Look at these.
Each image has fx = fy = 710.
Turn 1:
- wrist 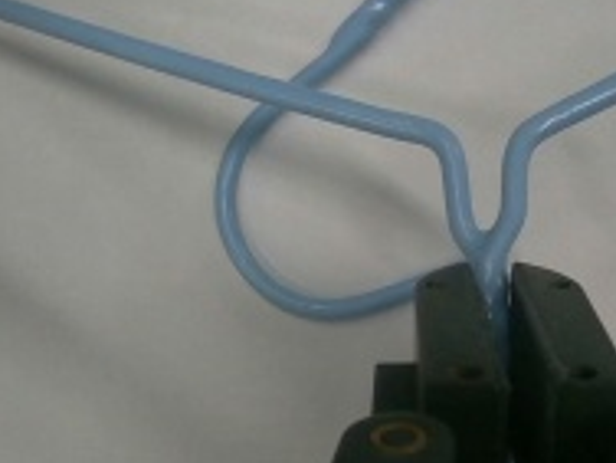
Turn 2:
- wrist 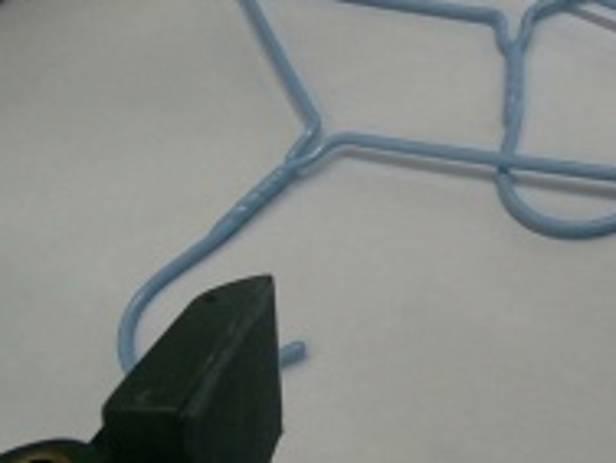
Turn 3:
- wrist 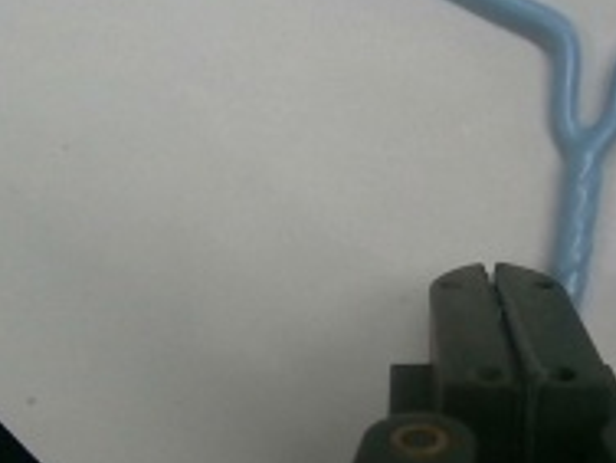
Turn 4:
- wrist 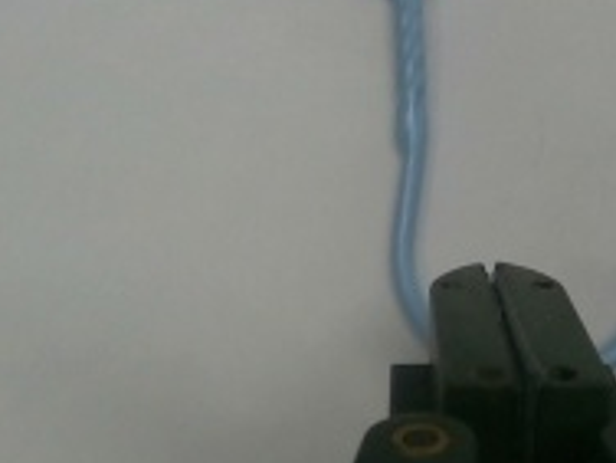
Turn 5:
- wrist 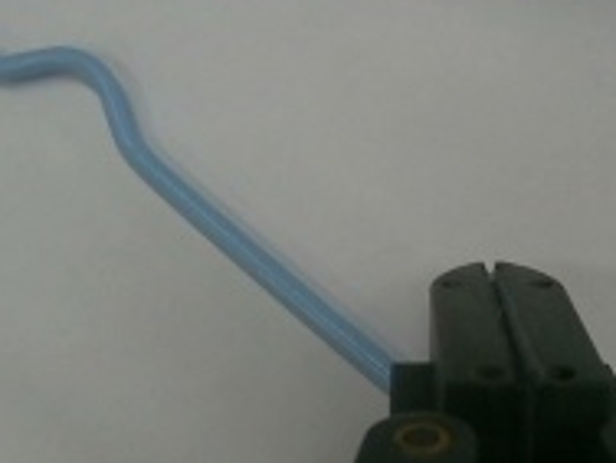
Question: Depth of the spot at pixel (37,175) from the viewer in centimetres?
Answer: 14.6 centimeters

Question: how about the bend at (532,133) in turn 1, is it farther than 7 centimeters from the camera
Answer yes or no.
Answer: yes

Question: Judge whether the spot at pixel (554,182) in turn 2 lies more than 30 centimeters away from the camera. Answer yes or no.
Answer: no

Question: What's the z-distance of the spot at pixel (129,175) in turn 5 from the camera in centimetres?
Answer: 13.9 centimeters

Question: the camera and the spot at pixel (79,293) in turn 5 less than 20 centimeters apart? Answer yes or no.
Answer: yes

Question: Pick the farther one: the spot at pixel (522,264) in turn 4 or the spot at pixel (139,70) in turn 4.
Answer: the spot at pixel (139,70) in turn 4

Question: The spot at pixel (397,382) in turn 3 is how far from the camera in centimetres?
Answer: 8.4 centimeters

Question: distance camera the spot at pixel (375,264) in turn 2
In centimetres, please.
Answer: 21.4 centimeters

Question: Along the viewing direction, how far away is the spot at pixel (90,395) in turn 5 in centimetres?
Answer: 13.0 centimeters

